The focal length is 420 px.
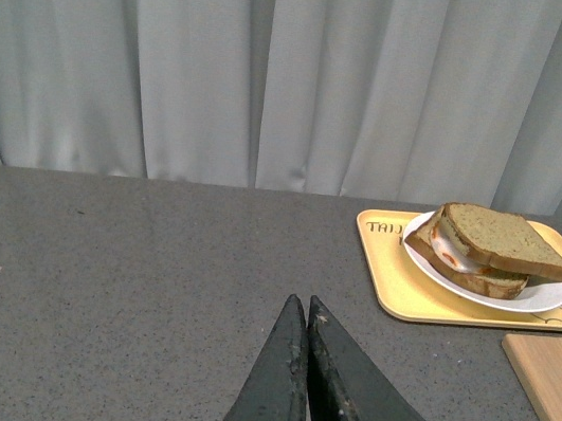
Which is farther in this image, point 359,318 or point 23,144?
point 23,144

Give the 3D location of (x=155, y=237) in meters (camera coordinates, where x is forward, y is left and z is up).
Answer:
(0.572, 0.173, -0.037)

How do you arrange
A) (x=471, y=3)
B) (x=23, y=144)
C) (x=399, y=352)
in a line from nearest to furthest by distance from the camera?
(x=399, y=352)
(x=471, y=3)
(x=23, y=144)

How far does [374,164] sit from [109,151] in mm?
433

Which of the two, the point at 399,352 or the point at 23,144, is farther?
the point at 23,144

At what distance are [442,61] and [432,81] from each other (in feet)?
0.094

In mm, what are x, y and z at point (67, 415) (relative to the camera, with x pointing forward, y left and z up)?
(337, 181, -173)

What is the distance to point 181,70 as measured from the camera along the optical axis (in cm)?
61.1

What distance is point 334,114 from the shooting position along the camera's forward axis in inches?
25.39

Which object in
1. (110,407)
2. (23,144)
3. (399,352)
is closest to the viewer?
(110,407)

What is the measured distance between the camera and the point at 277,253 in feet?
1.861

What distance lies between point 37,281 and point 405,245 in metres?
0.451

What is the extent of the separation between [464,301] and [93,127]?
0.591 meters

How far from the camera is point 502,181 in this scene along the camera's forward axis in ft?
2.363

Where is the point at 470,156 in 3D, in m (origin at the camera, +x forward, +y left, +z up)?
(0.674, -0.293, 0.084)

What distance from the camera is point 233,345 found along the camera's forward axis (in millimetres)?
423

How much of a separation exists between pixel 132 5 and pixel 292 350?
0.623m

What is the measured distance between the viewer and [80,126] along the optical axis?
656 mm

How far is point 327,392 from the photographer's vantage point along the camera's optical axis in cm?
7.3

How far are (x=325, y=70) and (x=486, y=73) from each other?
0.222 m

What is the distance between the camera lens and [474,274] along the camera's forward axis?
50.8 centimetres

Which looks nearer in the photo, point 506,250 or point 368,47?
point 506,250

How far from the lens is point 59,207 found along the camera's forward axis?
0.614 meters
